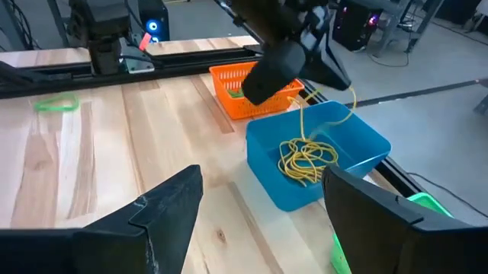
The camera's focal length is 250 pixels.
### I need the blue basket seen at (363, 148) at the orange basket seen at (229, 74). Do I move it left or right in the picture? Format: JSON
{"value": "left"}

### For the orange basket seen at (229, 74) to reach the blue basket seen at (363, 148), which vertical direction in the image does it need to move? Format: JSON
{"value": "down"}

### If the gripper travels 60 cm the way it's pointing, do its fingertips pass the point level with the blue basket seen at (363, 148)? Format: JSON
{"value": true}

